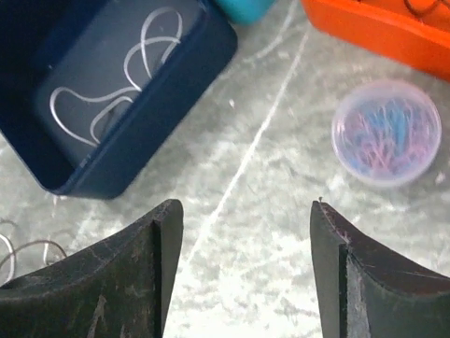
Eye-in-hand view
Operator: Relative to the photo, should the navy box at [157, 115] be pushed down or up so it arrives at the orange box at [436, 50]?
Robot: up
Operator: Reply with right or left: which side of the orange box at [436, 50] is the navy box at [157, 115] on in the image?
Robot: left
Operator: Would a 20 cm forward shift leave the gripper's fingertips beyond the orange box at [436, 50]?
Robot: yes
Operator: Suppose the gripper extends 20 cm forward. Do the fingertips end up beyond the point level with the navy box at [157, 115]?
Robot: yes
